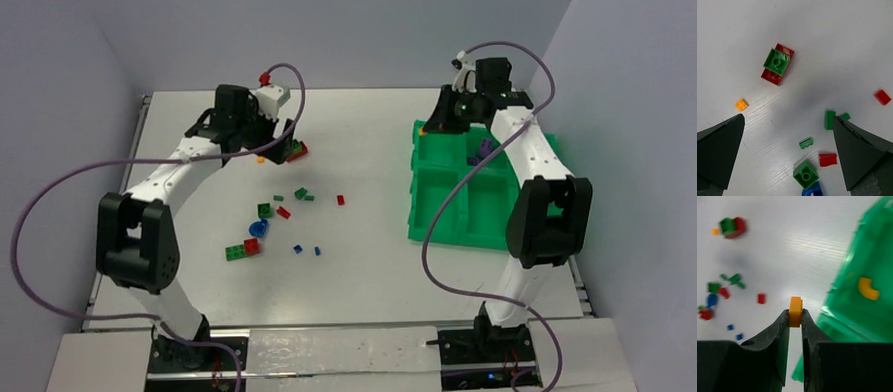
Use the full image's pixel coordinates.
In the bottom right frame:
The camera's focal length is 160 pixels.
**Question:** From where the camera sits, does the spot at pixel (783, 271) lie nearer than the orange brick at (795, 311)?
**Answer:** nope

**Question:** From where the camera sits, does the spot at pixel (699, 330) lie nearer than the spot at pixel (849, 306)?
**Answer:** nope

**Question:** From where the camera sits, does the spot at pixel (786, 326) lie nearer than the spot at pixel (747, 362)?
**Answer:** nope

**Question:** From where the camera sits, does the spot at pixel (714, 205) lie nearer than the spot at pixel (815, 314)?
**Answer:** nope

**Question:** The spot at pixel (714, 205) to the orange brick at (795, 311), how far? Reply in plain English.
**Answer:** That's roughly 47.5 cm.

**Question:** Estimate the true distance between the spot at pixel (815, 314) and the spot at pixel (786, 326). Reply in plain English.
**Answer:** About 22.2 cm, straight-line.

